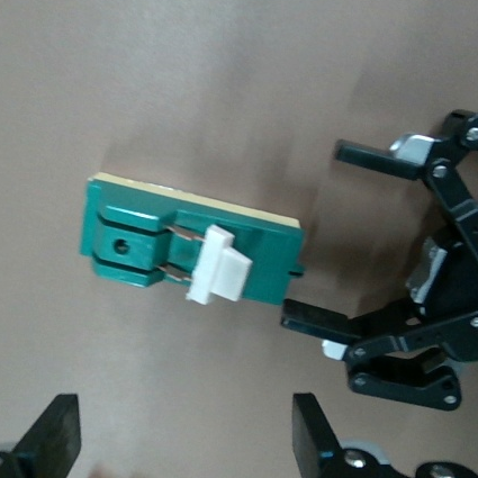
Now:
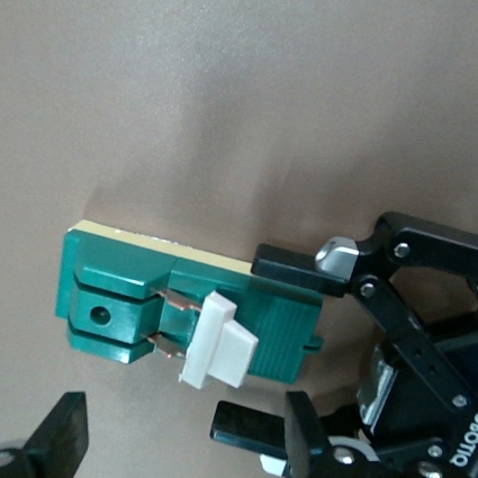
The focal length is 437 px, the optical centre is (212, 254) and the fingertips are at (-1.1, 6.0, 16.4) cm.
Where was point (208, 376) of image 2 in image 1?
[211, 293]
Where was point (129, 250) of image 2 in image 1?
[142, 194]
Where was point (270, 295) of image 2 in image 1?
[260, 228]
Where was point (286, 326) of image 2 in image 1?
[274, 253]
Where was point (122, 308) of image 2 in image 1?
[139, 240]
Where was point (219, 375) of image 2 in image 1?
[221, 292]
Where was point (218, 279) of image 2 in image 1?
[217, 216]
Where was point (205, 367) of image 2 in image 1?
[208, 286]
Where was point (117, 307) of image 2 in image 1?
[135, 239]
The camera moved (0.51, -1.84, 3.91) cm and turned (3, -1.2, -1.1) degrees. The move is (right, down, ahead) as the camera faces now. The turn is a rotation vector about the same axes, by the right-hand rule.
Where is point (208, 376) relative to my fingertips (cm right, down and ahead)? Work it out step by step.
Same point in image 1: (211, 293)
Lens distortion: small
Without the rotation = (211, 293) rotated by (-3, 1.2, 1.1) degrees = (219, 316)
Disparity in y = 316 − 376 = -60 px
Pixels from centre = 316 − 254 = 62 px
Depth = (focal length × move down − pixels from centre × move ahead) ÷ disparity = (437 × (-1.84) − 62 × 3.91) ÷ (-60) = (-804.08 − 242.42) ÷ (-60) = -1046.5 ÷ (-60) = 17.4 cm
Right of the camera = (x − centre x) × depth ÷ focal length = (208 − 212) × 17.4 ÷ 437 = -0.2 cm
Down from the camera = (y − centre y) × depth ÷ focal length = (376 − 254) × 17.4 ÷ 437 = 4.9 cm
Offset = (right, down, depth) − fingertips = (-0.2, 4.9, 17.4) − (-1.1, 6.0, 16.4) = (0.9, -1.1, 1.0) cm
Between the fingers? maybe
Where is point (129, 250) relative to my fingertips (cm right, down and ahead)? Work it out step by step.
Same point in image 1: (142, 194)
Lens distortion: small
Without the rotation = (142, 194) rotated by (-3, 1.2, 1.1) degrees = (153, 216)
Disparity in y = 216 − 250 = -34 px
Pixels from centre = 216 − 254 = -38 px
Depth = (focal length × move down − pixels from centre × move ahead) ÷ disparity = (437 × (-1.84) − (-38) × 3.91) ÷ (-34) = (-804.08 − (-148.58)) ÷ (-34) = -655.5 ÷ (-34) = 19.3 cm
Right of the camera = (x − centre x) × depth ÷ focal length = (129 − 212) × 19.3 ÷ 437 = -3.7 cm
Down from the camera = (y − centre y) × depth ÷ focal length = (250 − 254) × 19.3 ÷ 437 = -0.2 cm
Offset = (right, down, depth) − fingertips = (-3.7, -0.2, 19.3) − (-1.1, 6.0, 16.4) = (-2.6, -6.2, 2.9) cm
Between the fingers? no
